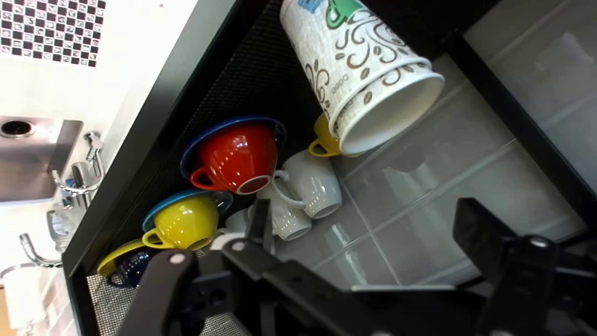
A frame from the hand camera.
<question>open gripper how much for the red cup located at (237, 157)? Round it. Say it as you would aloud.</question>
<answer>Nine centimetres</answer>
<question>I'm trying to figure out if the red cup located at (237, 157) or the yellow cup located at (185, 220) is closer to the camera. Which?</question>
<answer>The red cup</answer>
